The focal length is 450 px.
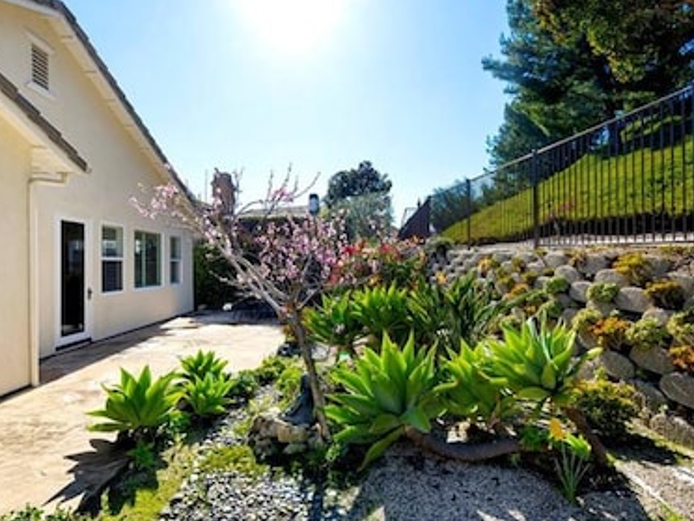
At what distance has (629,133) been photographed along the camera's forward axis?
5332mm

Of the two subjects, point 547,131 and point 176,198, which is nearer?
point 176,198

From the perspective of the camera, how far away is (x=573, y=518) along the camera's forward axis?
9.19ft

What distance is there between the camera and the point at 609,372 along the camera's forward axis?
14.5 ft

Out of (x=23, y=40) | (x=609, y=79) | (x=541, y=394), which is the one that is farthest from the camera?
(x=609, y=79)

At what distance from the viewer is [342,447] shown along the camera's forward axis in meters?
3.42

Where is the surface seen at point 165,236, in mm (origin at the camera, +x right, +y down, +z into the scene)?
(-5253, -701, 12679)

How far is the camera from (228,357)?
7858mm

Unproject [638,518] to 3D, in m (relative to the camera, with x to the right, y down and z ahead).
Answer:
(1.75, 1.55, 2.78)

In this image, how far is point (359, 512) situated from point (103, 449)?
2687mm

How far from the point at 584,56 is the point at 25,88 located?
19525mm

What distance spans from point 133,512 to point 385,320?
9.51 feet

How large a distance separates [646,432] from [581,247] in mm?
2210

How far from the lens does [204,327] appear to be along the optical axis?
1131 cm

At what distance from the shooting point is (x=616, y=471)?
3266 millimetres

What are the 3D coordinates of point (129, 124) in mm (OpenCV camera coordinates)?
(-5408, -3375, 10883)

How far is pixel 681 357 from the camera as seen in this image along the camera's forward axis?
144 inches

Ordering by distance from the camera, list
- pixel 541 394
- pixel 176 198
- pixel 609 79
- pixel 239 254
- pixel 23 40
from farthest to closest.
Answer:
pixel 609 79
pixel 23 40
pixel 176 198
pixel 239 254
pixel 541 394

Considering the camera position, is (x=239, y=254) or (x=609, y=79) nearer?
(x=239, y=254)

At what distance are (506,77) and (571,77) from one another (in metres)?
2.68

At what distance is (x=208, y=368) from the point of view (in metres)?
5.21

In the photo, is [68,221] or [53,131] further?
[68,221]

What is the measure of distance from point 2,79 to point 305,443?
5.41 m
